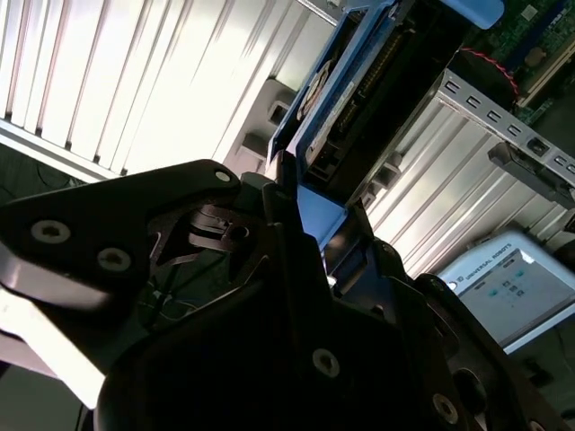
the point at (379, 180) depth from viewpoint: 45.1 cm
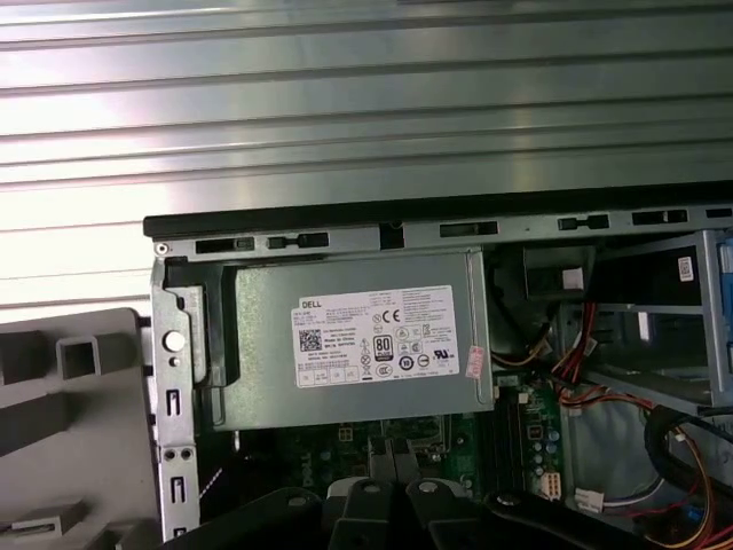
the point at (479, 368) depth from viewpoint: 21.6 cm
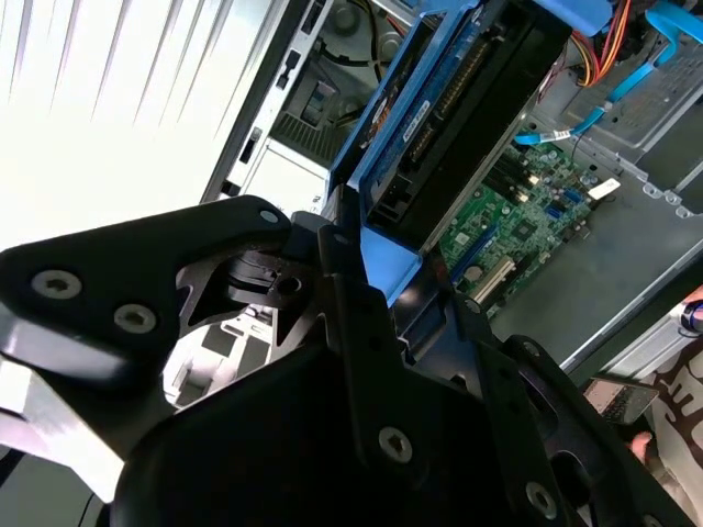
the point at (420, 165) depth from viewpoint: 13.8 cm
